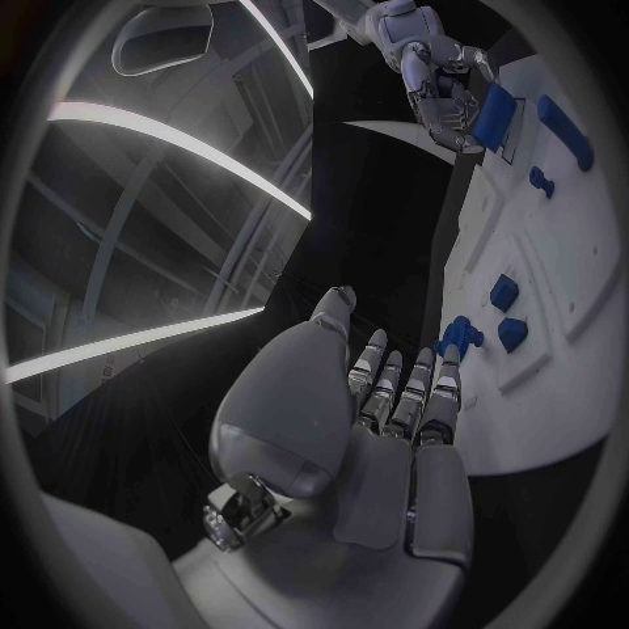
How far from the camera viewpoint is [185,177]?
165.9 centimetres

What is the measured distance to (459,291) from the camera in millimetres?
200

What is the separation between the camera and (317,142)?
1.180 meters

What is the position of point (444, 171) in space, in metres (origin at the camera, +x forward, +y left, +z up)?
(0.746, -0.765, 0.688)

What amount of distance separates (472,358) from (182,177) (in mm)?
2791

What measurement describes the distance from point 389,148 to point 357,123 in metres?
0.268

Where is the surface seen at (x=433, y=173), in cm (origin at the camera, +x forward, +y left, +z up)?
(80.5, -71.6, 69.6)

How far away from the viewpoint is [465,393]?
0.385 ft

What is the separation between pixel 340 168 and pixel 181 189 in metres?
2.022

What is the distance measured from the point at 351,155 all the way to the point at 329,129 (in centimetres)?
24.5

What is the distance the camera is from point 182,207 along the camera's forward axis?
180.7 cm

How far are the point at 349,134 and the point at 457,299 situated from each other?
1.283m

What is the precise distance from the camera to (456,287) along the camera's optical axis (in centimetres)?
21.3

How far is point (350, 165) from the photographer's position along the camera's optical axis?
3.747 ft

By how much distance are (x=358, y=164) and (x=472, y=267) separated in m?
1.256

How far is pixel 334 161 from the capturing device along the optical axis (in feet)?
3.949

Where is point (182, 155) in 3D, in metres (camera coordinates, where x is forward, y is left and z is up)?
(1.492, 1.656, 1.603)

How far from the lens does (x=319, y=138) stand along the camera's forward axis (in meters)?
1.150
